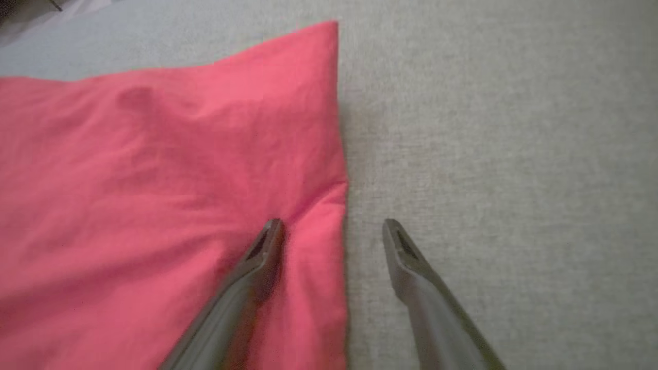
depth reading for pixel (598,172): 0.11 m
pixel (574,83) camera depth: 0.13 m
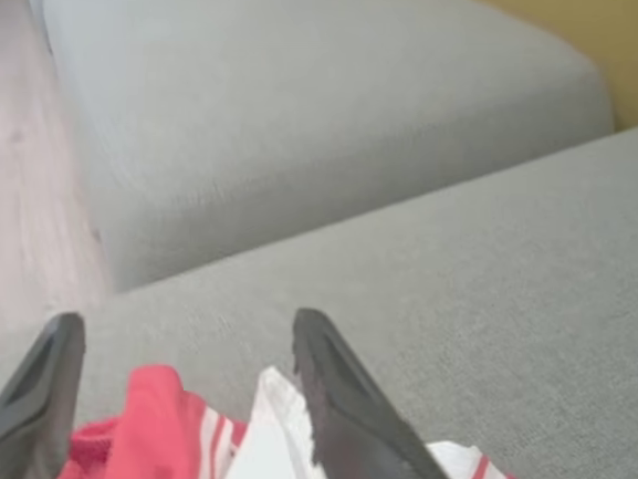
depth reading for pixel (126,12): 0.81 m
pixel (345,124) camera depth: 0.56 m
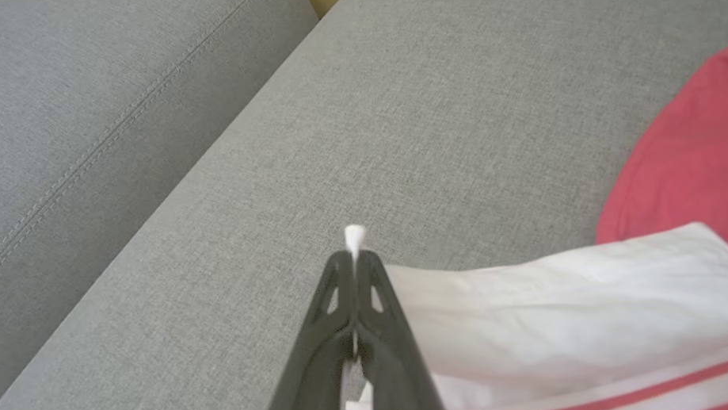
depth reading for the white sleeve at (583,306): 0.13 m
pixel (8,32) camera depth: 0.36 m
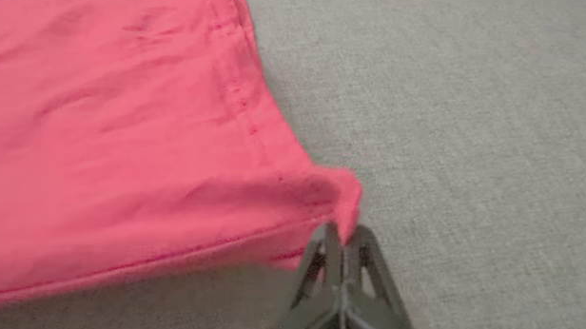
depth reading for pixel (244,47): 0.24 m
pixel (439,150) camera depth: 0.20 m
